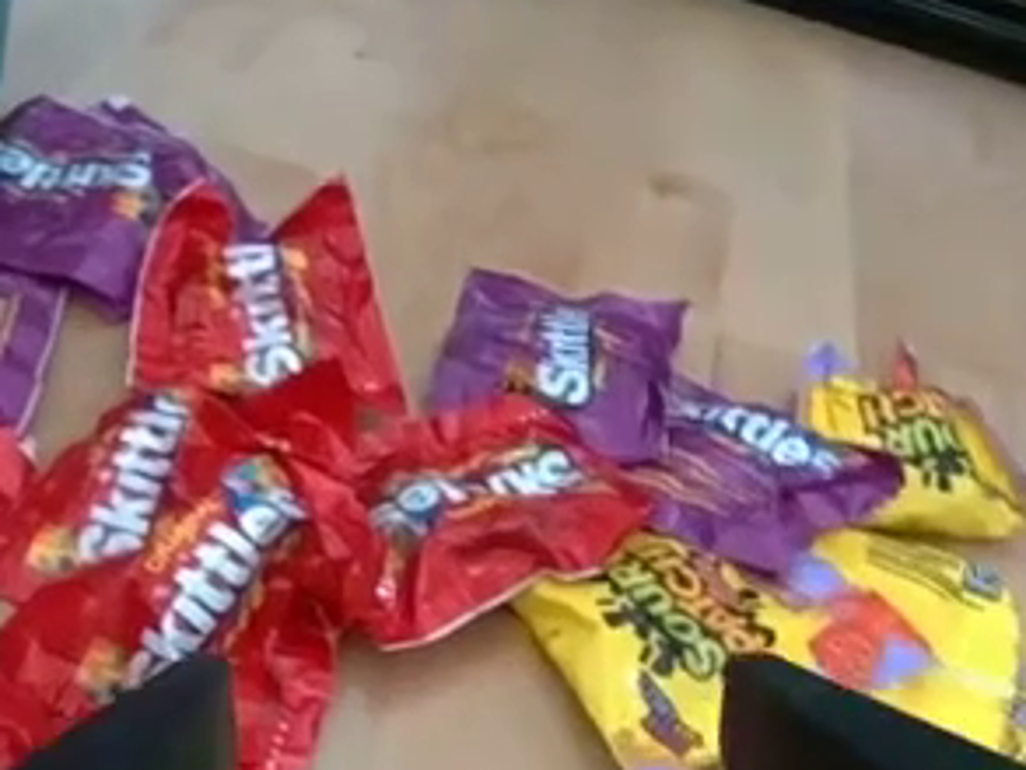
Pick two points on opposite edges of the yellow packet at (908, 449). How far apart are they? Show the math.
Actual span ~ 7.2 cm
Endpoints: (829, 348), (978, 538)
Span in pixels = sqrt((978 - 829)**2 + (538 - 348)**2) = 241 px
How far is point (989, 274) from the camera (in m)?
0.42
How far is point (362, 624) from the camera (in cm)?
24.7
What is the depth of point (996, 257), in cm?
43.5
